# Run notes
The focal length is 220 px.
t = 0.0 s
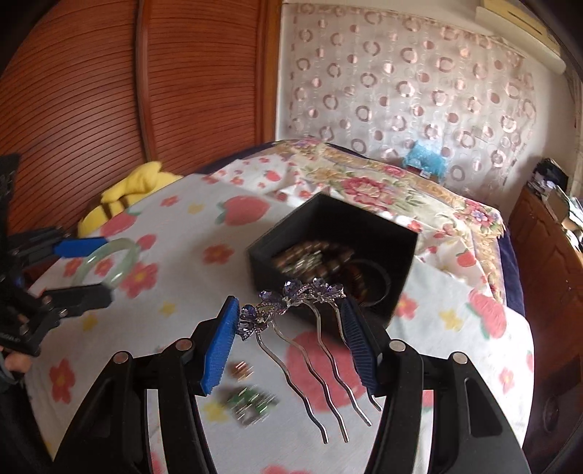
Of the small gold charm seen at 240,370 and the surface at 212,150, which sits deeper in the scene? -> The surface at 212,150
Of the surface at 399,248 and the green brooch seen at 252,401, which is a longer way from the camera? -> The surface at 399,248
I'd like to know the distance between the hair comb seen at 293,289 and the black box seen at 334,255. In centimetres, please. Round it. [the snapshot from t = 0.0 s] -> About 13 cm
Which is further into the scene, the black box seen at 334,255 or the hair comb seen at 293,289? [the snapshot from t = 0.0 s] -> The black box
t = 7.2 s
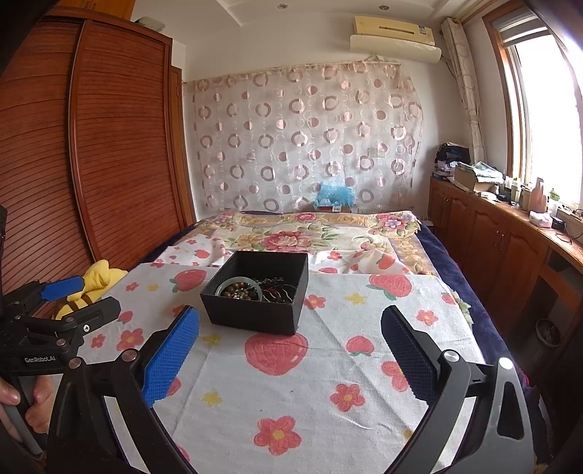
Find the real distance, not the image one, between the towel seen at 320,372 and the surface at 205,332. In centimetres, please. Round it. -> About 17 cm
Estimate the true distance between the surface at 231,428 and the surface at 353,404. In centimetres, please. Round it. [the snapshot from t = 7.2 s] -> About 12 cm
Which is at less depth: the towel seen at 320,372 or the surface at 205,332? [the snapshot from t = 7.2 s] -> The towel seen at 320,372
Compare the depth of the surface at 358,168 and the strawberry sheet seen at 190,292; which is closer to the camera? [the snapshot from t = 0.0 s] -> The strawberry sheet seen at 190,292
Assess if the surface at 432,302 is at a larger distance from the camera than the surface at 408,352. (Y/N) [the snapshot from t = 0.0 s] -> Y
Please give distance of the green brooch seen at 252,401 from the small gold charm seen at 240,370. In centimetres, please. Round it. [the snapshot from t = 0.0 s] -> About 3 cm
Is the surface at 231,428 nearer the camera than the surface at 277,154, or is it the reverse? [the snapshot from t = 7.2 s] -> The surface at 231,428
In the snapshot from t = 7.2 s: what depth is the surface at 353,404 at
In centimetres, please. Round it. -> About 18 cm
